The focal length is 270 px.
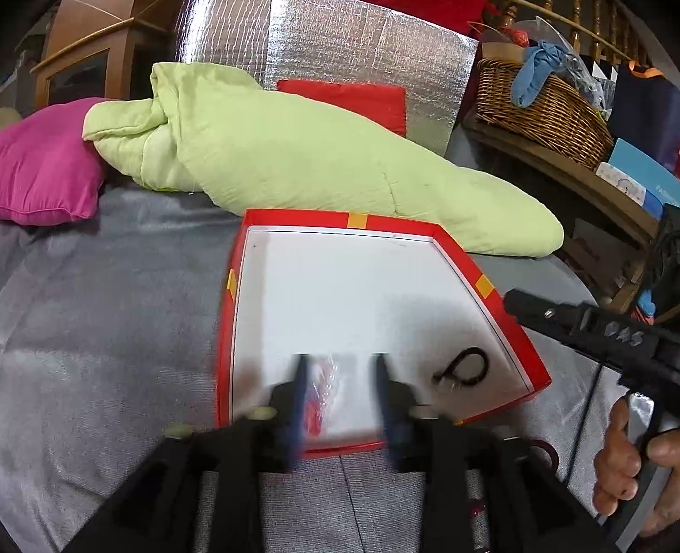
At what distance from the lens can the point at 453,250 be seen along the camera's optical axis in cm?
34.1

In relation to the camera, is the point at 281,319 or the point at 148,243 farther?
the point at 148,243

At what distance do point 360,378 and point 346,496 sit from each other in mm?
88

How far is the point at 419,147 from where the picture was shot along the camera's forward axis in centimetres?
36.6

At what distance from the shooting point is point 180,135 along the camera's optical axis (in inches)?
9.79

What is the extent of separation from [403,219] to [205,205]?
0.277 m

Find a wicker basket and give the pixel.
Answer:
[542, 102]

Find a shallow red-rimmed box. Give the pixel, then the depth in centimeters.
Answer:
(361,298), 26.0 centimeters

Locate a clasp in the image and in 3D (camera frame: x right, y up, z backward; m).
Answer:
(465, 367), at (0.111, -0.079, -0.212)

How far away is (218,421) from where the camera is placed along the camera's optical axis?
0.413 feet

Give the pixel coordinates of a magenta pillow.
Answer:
(43, 165)

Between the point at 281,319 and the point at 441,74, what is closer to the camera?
the point at 281,319

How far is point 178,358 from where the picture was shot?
176mm

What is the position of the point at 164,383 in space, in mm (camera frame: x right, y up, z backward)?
(-128, -75, -156)

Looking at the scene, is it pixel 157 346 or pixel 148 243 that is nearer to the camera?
pixel 157 346

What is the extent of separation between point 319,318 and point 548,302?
0.180 metres

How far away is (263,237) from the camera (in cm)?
31.3

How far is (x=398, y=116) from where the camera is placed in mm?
768

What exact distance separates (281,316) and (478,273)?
9.01 inches

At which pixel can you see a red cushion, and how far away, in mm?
(353, 98), 718 mm

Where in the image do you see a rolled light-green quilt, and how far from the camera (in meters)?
[321,151], 0.302 meters

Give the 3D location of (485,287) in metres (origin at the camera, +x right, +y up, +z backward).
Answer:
(0.168, -0.011, -0.281)

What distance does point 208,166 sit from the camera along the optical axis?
0.880ft
